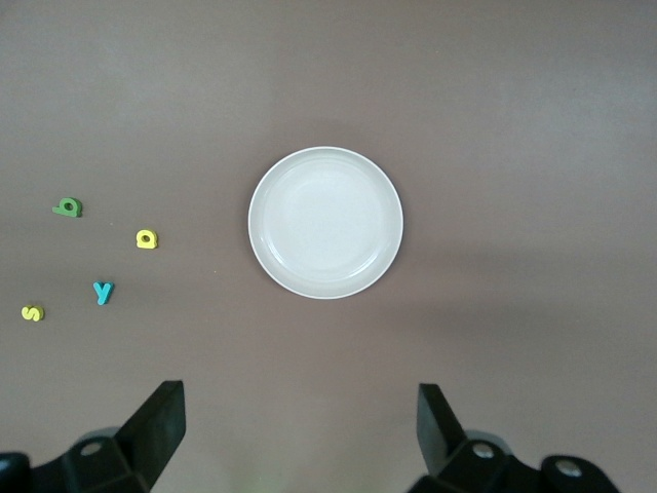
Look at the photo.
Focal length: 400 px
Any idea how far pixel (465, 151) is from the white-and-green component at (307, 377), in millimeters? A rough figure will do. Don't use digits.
can't see any white-and-green component

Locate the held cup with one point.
not in view

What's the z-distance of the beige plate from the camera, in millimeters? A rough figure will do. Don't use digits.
five hundred twenty-eight millimetres

